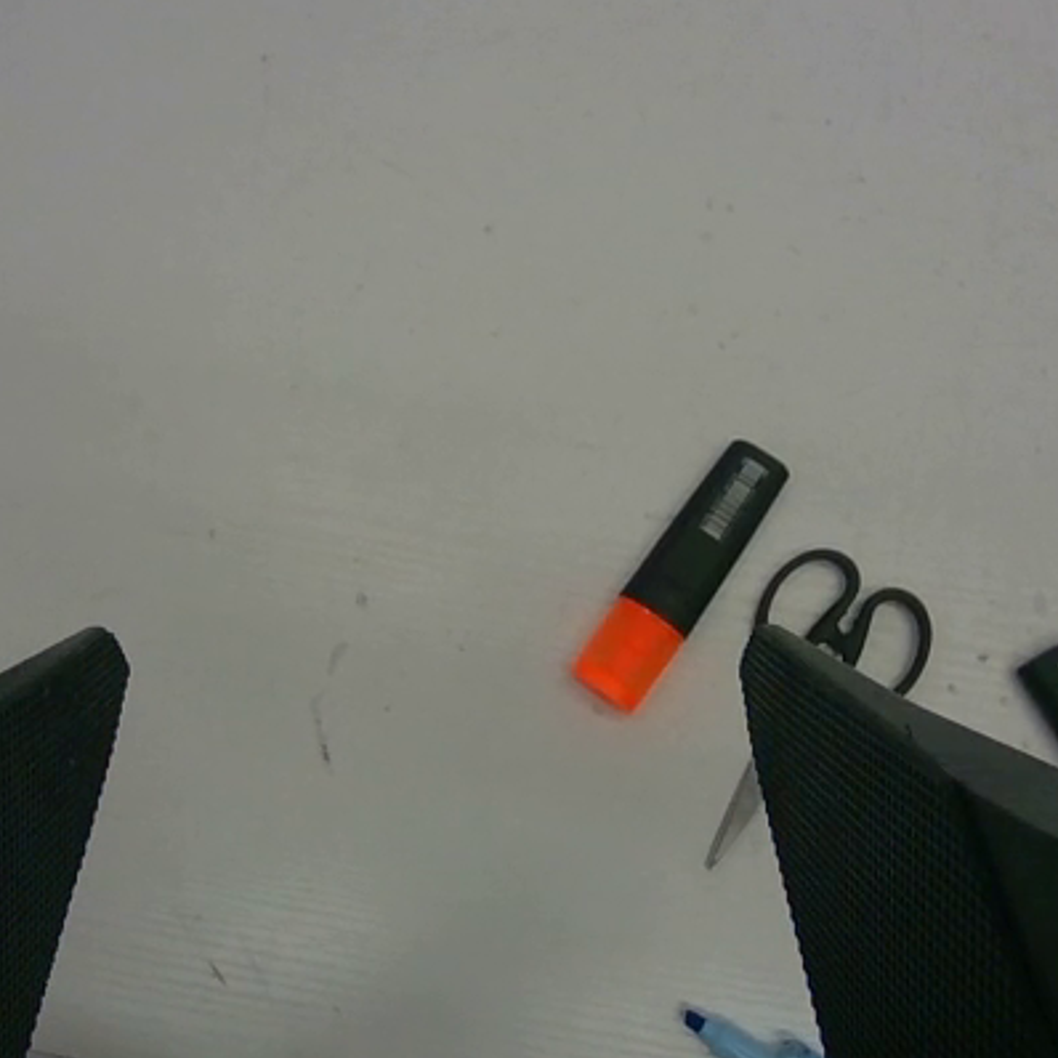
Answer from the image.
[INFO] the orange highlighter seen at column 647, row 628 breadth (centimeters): 2.5
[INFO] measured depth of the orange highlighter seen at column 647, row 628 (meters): 0.351
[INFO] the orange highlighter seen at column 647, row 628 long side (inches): 4.1
